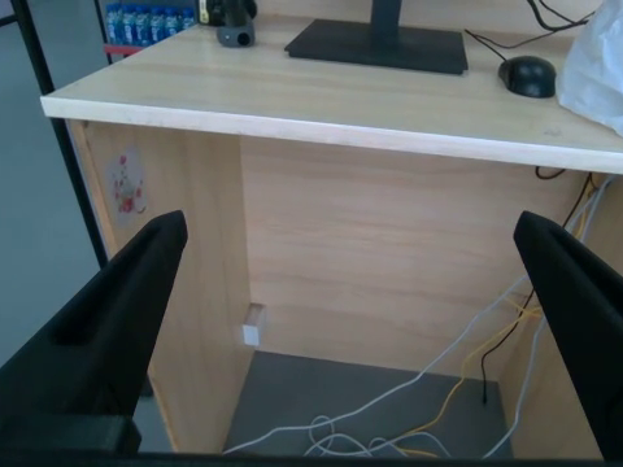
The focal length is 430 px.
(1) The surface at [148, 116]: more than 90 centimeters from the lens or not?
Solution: No.
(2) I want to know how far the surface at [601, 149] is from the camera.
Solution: Approximately 34.6 centimeters.
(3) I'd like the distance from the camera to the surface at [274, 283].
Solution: Approximately 112.3 centimeters.
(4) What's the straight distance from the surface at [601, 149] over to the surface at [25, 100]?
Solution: Approximately 304.7 centimeters.
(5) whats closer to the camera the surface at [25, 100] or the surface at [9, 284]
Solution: The surface at [9, 284].
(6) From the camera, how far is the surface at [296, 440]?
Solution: Approximately 109.7 centimeters.
